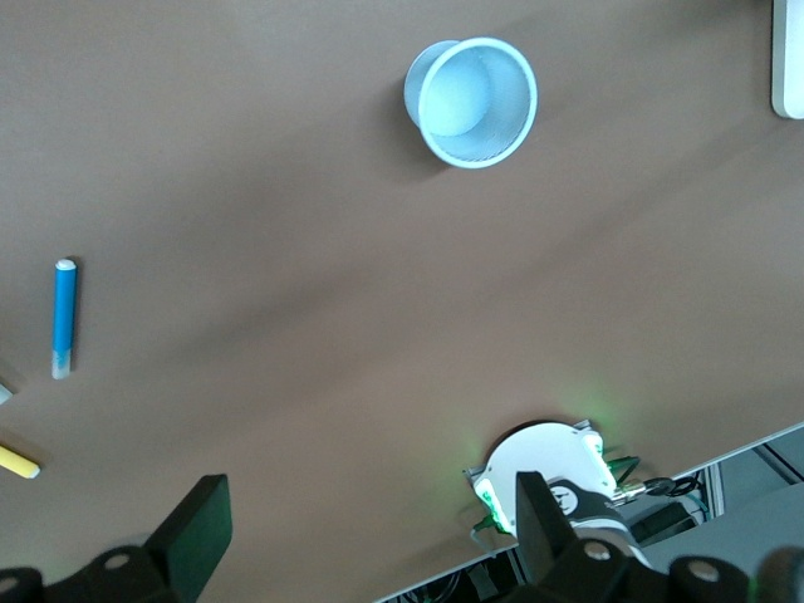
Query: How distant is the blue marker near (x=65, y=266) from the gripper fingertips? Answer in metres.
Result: The blue marker near (x=65, y=266) is 0.422 metres away.
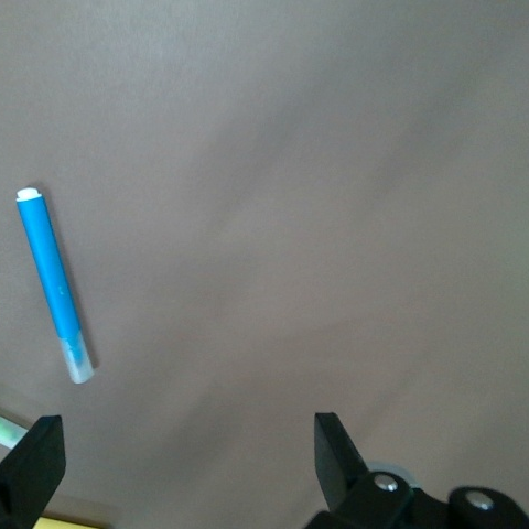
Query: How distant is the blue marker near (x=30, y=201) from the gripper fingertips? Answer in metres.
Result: The blue marker near (x=30, y=201) is 0.168 metres away.
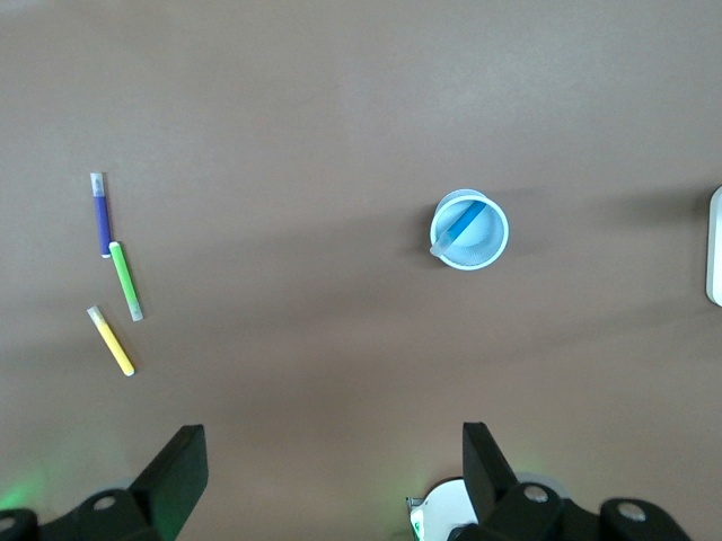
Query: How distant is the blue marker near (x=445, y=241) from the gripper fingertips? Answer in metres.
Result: The blue marker near (x=445, y=241) is 0.380 metres away.
